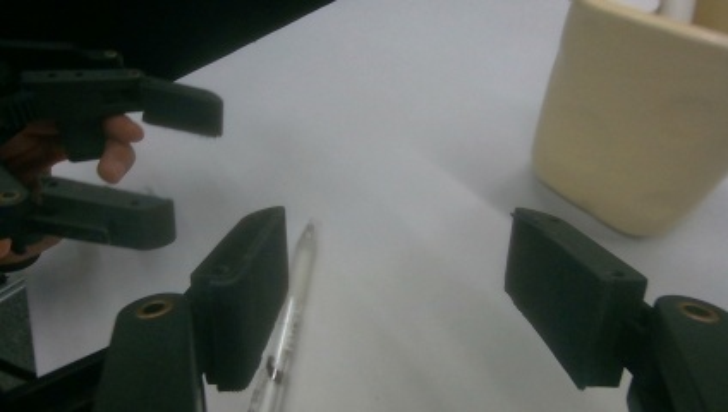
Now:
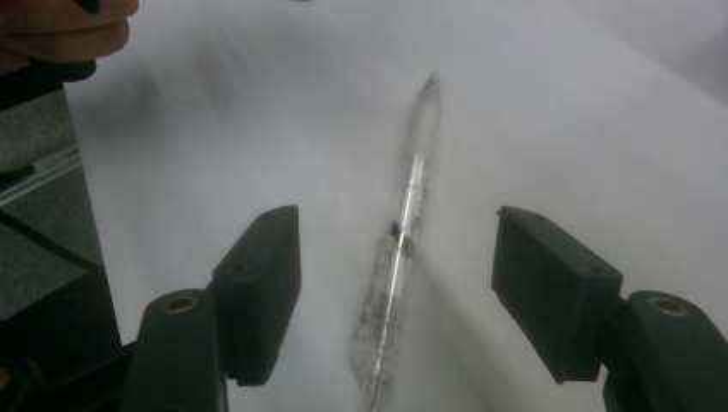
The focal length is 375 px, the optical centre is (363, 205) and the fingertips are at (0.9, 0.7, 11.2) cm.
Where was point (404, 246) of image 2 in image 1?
[276, 377]
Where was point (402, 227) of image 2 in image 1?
[275, 361]
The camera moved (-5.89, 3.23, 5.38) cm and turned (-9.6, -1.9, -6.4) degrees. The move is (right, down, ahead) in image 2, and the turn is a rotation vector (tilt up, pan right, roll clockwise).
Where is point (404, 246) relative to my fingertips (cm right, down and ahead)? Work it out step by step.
Same point in image 1: (276, 377)
Lens distortion: small
With the camera's turn undone = (276, 377) rotated by (9.6, 1.9, 6.4) degrees = (280, 296)
Parallax in x = 280 - 404 = -124 px
Pixels from centre = 280 - 363 = -83 px
Depth = (focal length * move right - pixels from centre * move ahead) / parallax = (375 * (-5.89) - (-83) * 5.38) / (-124) = (-2208.75 - (-446.54)) / (-124) = -1762.21 / (-124) = 14.2 cm
Right of the camera = (x - centre x) * depth / focal length = (404 - 363) * 14.2 / 375 = 1.6 cm
Down from the camera = (y - centre y) * depth / focal length = (246 - 205) * 14.2 / 375 = 1.6 cm
Offset = (right, down, depth) - fingertips = (1.6, 1.6, 14.2) - (0.9, 0.7, 11.2) = (0.7, 0.9, 3.0) cm
Between the fingers? no
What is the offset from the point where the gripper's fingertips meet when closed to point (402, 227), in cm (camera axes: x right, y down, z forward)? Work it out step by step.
Same point in image 1: (275, 361)
Lens distortion: small
With the camera's turn undone = (275, 361) rotated by (9.6, 1.9, 6.4) degrees = (280, 281)
Parallax in x = 280 - 402 = -122 px
Pixels from centre = 280 - 363 = -83 px
Depth = (focal length * move right - pixels from centre * move ahead) / parallax = (375 * (-5.89) - (-83) * 5.38) / (-122) = (-2208.75 - (-446.54)) / (-122) = -1762.21 / (-122) = 14.4 cm
Right of the camera = (x - centre x) * depth / focal length = (402 - 363) * 14.4 / 375 = 1.5 cm
Down from the camera = (y - centre y) * depth / focal length = (227 - 205) * 14.4 / 375 = 0.8 cm
Offset = (right, down, depth) - fingertips = (1.5, 0.8, 14.4) - (0.9, 0.7, 11.2) = (0.6, 0.1, 3.2) cm
Between the fingers? no
